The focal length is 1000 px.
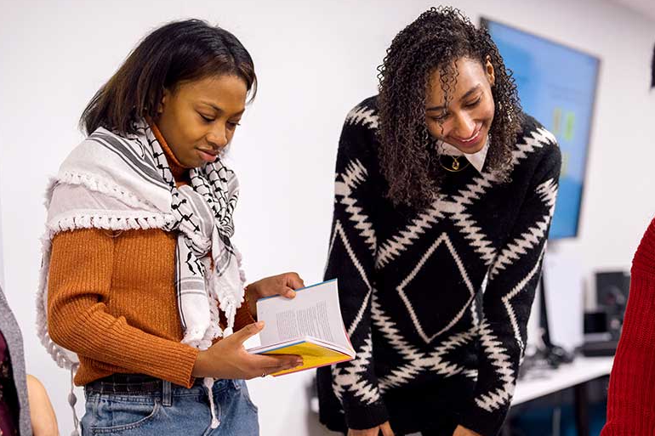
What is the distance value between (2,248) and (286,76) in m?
1.32

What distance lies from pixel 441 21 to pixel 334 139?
171 cm

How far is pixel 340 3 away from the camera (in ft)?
12.3

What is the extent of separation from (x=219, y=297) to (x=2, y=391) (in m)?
0.45

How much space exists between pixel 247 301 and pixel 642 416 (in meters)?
0.82

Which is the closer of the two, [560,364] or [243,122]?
[243,122]

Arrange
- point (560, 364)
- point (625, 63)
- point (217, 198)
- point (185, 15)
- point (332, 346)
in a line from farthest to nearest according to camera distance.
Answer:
point (625, 63) > point (560, 364) > point (185, 15) > point (217, 198) > point (332, 346)

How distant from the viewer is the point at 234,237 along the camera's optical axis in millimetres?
3213

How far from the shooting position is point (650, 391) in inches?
64.9

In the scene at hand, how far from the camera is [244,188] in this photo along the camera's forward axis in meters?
3.28

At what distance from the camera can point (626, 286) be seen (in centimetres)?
542

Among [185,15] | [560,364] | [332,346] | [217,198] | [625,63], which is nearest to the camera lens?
[332,346]

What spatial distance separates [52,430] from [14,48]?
126 cm

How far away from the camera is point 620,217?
6.23 metres

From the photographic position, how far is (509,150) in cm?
202

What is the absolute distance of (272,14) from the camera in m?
3.44

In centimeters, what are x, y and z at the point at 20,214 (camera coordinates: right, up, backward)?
(-77, 1, -259)

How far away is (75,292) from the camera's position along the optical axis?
5.41 feet

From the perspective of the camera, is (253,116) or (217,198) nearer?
(217,198)

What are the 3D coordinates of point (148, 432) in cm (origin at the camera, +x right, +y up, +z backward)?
(-30, -36, -170)

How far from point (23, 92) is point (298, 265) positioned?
1250 mm

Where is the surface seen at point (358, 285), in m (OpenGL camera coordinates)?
(0.06, -0.14, -2.01)

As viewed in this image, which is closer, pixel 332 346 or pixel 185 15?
pixel 332 346
